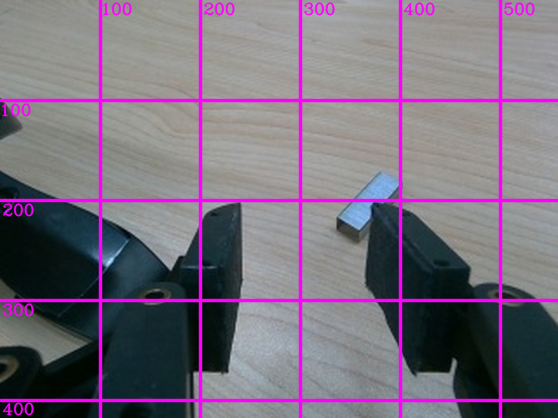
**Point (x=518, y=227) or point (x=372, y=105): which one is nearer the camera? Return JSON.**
{"estimate": "point (x=518, y=227)"}

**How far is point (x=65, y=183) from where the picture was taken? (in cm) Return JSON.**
{"estimate_cm": 21.8}

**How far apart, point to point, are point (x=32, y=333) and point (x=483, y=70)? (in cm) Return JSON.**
{"estimate_cm": 28.4}

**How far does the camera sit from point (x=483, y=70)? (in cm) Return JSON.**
{"estimate_cm": 23.7}

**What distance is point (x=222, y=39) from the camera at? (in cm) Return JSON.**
{"estimate_cm": 30.1}

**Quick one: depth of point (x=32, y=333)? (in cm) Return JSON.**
{"estimate_cm": 16.2}

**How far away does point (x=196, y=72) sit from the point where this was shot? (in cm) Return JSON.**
{"estimate_cm": 27.6}

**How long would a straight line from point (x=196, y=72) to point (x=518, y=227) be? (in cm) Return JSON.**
{"estimate_cm": 22.6}

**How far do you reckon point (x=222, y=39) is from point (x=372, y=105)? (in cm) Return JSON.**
{"estimate_cm": 14.4}

